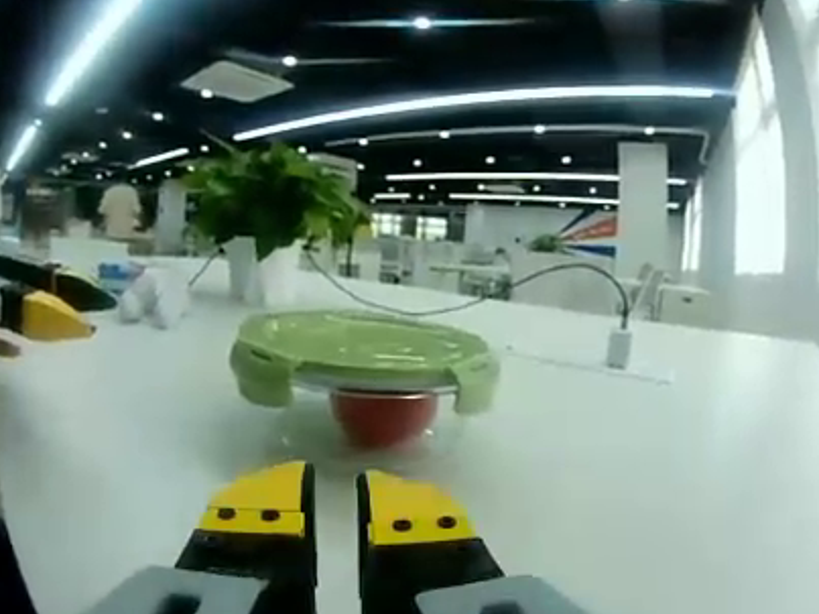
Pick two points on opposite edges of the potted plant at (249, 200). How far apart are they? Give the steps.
Actual size ≈ 23.2 cm
Edges: (205, 159), (298, 247)
Size in pixels = √((298 − 205)² + (247 − 159)²) = 128 px
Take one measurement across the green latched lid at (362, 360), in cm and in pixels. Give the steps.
Actual size ≈ 15.6 cm
Edges: (232, 355), (498, 366)
Size in pixels = √((498 − 232)² + (366 − 355)²) = 266 px
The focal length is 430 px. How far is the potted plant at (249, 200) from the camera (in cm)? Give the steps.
Distance = focal length × actual size / size in pixels = 430 × 23.2 / 128 = 77.9 cm
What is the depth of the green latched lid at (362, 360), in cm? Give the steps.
Distance = focal length × actual size / size in pixels = 430 × 15.6 / 266 = 25.2 cm
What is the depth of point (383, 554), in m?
0.073
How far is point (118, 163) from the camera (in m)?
5.031
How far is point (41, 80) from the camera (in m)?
3.663
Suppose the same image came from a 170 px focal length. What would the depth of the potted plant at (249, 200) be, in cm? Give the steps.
Distance = focal length × actual size / size in pixels = 170 × 23.2 / 128 = 30.8 cm
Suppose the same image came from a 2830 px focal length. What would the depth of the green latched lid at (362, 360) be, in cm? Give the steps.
Distance = focal length × actual size / size in pixels = 2830 × 15.6 / 266 = 166.0 cm
